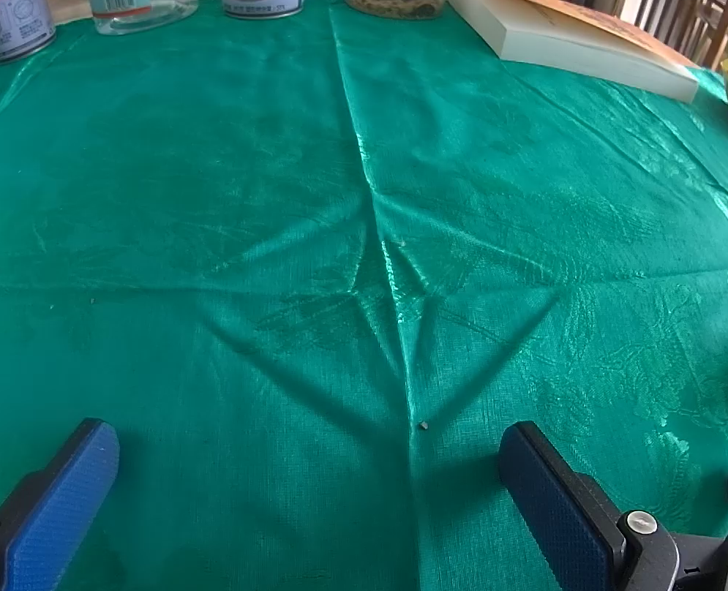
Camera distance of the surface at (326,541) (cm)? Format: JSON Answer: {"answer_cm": 9.8}
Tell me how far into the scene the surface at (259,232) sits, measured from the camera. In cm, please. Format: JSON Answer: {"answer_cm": 15.3}
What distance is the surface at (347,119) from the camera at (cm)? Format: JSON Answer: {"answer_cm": 20.1}
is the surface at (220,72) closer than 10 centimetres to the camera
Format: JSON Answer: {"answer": false}
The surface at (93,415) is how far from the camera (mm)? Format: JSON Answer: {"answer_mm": 108}
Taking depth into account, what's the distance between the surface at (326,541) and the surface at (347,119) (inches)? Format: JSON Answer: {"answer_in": 6.9}
